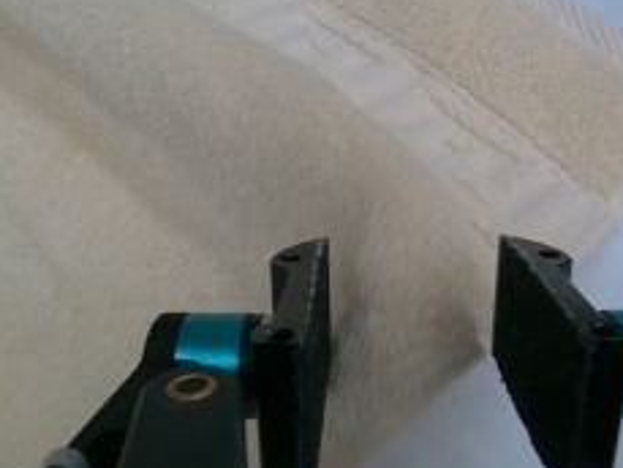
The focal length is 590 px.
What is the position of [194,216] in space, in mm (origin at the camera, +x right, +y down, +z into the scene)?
(-29, -4, 149)

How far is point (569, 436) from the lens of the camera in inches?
2.92

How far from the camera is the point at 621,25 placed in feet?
0.58

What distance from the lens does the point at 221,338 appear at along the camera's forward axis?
8.1 cm

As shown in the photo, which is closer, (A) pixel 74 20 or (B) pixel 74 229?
(B) pixel 74 229

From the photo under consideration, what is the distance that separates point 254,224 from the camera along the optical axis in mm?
143

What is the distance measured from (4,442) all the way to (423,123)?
12.9cm

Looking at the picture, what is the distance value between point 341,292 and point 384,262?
1.2cm

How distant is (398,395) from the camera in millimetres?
116

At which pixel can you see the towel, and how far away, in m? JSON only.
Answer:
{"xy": [23, 145], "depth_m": 0.168}

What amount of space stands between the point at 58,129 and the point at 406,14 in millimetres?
106

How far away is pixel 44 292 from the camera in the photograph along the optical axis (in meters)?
0.15

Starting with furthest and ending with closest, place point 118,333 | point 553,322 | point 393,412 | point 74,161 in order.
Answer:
1. point 74,161
2. point 118,333
3. point 393,412
4. point 553,322

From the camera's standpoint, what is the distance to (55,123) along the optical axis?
17.0 centimetres

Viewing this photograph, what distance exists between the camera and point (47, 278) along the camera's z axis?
15.0 centimetres

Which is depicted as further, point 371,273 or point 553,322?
point 371,273

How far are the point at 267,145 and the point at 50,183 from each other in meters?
0.06

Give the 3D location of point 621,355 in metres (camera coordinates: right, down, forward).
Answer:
(0.038, 0.015, 0.069)
